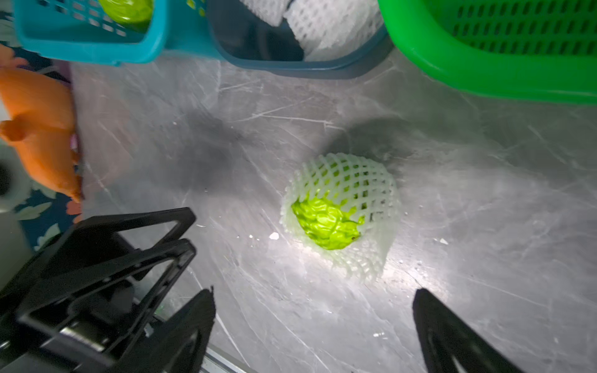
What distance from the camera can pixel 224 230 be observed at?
29.1 centimetres

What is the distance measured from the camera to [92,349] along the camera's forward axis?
123 mm

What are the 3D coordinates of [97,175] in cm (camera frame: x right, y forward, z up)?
(-42.1, 41.7, 1.2)

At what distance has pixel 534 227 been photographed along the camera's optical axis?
0.160 metres

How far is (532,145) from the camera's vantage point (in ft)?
0.509

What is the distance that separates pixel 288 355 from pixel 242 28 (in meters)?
0.353

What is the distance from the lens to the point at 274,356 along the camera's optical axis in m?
0.279

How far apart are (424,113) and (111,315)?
0.872ft

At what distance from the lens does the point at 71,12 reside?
0.861ft

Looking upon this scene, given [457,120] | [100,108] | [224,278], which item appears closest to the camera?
[457,120]

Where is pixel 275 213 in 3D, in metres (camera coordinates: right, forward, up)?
(-0.040, 0.254, -0.036)

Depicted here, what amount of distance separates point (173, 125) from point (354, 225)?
30.3 centimetres

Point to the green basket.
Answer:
(484,74)

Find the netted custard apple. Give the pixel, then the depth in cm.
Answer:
[326, 226], 15.4 cm

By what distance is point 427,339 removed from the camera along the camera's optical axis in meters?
0.080

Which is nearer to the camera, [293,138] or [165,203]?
[293,138]

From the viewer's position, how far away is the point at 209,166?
290mm

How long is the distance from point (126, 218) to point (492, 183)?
0.995 ft

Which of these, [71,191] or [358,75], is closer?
[358,75]
